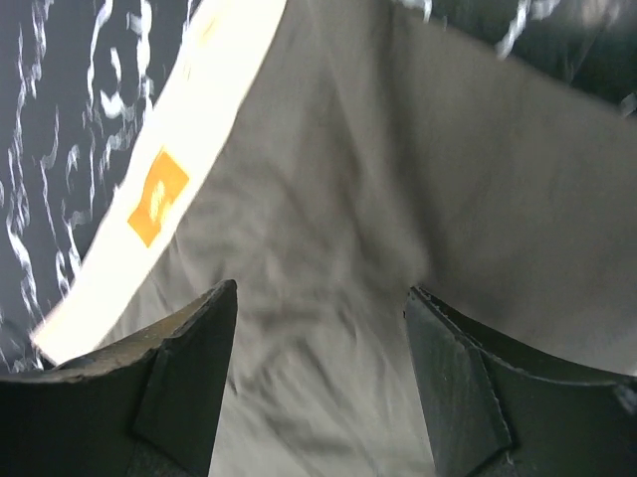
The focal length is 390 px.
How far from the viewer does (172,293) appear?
0.217m

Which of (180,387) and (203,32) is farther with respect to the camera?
(203,32)

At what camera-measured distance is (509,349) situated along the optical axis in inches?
3.31

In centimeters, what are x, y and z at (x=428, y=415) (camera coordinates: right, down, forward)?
(3.2, 5.2, 11.6)

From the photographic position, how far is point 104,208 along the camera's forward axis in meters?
0.224

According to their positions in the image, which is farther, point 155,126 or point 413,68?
point 155,126

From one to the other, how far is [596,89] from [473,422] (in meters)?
0.103

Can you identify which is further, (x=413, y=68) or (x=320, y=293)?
(x=320, y=293)

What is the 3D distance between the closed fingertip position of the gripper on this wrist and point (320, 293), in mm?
24

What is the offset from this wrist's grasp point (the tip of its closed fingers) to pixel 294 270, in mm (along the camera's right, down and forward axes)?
(-11, -7, 28)

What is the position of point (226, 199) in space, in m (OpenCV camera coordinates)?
(-0.045, -0.021, 0.184)

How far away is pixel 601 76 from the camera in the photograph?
0.372ft

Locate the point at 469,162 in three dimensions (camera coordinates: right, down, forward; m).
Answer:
(0.051, -0.028, 0.135)

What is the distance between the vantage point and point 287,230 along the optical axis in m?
0.173

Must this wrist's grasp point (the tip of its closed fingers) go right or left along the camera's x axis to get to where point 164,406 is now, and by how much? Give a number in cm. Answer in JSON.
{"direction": "left", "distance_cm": 3.2}

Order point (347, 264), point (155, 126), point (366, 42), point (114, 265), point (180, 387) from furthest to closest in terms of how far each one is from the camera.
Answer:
point (114, 265) → point (155, 126) → point (347, 264) → point (366, 42) → point (180, 387)

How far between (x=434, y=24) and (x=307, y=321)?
0.128m

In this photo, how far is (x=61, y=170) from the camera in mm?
233

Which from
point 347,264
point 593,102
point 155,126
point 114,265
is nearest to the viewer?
point 593,102

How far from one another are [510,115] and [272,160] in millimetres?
93

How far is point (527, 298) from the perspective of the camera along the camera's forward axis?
137 mm

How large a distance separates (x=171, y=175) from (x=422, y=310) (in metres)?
0.141

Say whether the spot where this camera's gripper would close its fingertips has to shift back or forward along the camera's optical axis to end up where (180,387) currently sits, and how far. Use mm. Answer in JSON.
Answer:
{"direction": "back", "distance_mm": 58}

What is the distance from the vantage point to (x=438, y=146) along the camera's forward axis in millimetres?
138

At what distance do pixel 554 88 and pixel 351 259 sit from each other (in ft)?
0.302

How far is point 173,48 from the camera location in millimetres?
176

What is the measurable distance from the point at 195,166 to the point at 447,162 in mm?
117
